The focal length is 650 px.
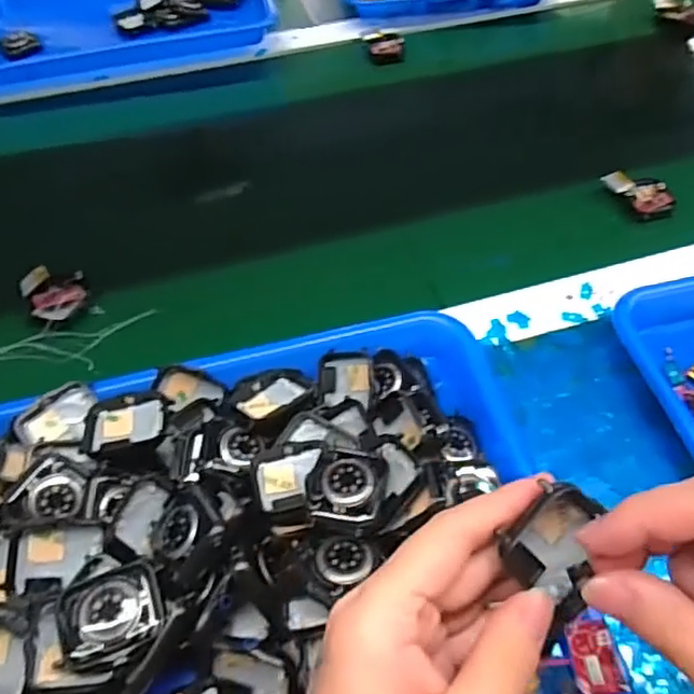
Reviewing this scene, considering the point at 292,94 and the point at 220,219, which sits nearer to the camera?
the point at 292,94

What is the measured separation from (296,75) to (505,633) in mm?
698

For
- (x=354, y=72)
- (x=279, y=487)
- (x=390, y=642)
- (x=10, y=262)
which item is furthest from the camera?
(x=10, y=262)

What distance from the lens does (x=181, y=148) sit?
1.045 metres

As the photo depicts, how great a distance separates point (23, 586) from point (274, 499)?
0.398 ft

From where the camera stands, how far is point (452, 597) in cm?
22.6

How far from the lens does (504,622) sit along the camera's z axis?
21.8 centimetres

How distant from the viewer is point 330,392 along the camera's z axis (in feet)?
1.312

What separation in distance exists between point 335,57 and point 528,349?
0.488 meters

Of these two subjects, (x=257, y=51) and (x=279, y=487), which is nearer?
(x=279, y=487)

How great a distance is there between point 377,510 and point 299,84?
24.01 inches

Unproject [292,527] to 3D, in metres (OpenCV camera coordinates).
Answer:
(-0.026, 0.088, 0.325)

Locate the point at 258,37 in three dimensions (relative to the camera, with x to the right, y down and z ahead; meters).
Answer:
(-0.091, -0.318, 0.656)

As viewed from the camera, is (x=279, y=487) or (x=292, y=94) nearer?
(x=279, y=487)

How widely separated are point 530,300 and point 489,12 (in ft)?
1.424

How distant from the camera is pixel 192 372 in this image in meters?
0.390

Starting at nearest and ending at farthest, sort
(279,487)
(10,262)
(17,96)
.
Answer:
1. (279,487)
2. (17,96)
3. (10,262)

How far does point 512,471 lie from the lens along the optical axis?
358mm

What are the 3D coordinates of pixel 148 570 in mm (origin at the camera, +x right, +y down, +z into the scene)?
(-90, 101, 309)

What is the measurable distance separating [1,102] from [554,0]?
0.599m

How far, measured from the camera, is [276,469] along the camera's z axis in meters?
0.347

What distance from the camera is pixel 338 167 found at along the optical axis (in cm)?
111.2

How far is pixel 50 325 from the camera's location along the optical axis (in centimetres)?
45.1
